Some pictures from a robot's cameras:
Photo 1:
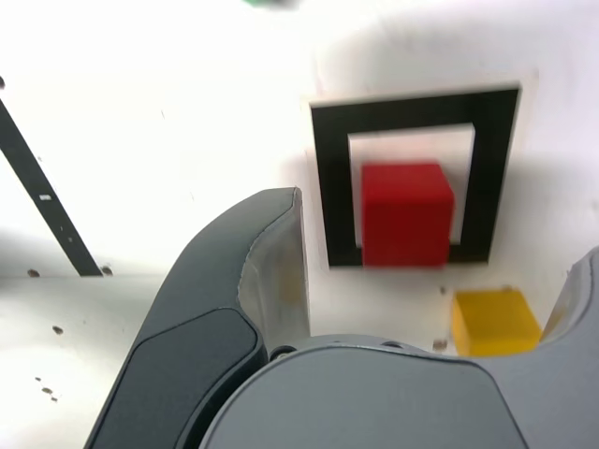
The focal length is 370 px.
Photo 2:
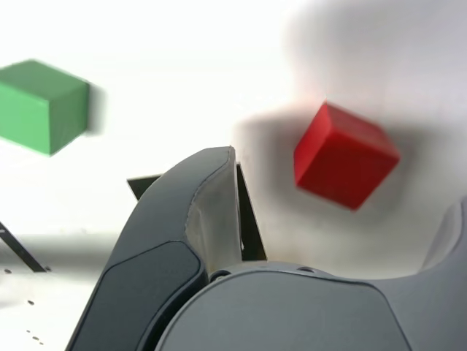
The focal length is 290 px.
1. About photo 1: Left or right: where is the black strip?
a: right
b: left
b
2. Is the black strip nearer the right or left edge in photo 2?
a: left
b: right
a
